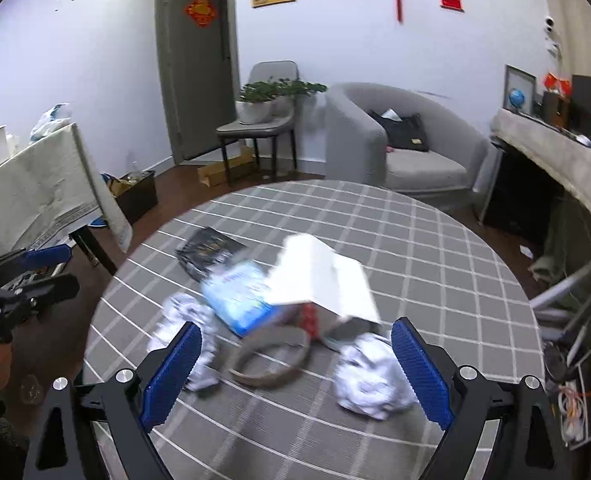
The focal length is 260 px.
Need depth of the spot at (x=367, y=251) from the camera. The camera is 28.0 cm from the spot at (x=367, y=251).
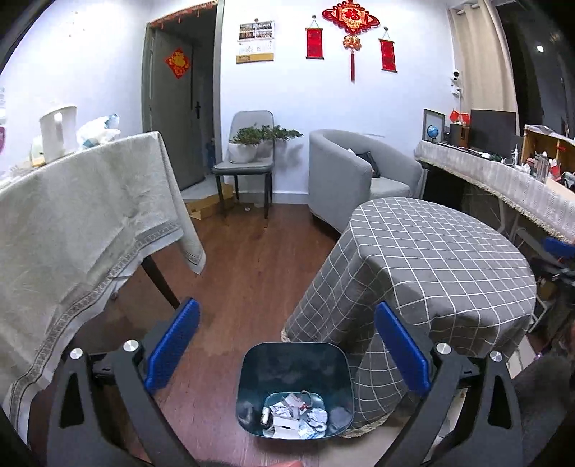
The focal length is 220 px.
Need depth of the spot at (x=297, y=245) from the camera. The camera is 135.9 cm from the spot at (x=297, y=245).
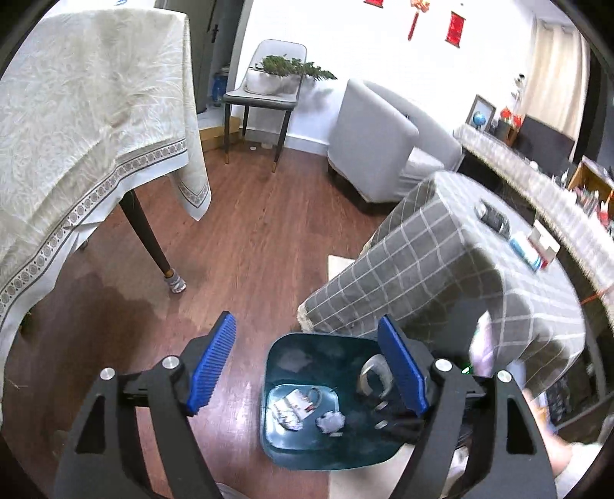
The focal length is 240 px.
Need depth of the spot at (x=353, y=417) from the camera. The camera is 44.4 cm from the spot at (x=353, y=417).
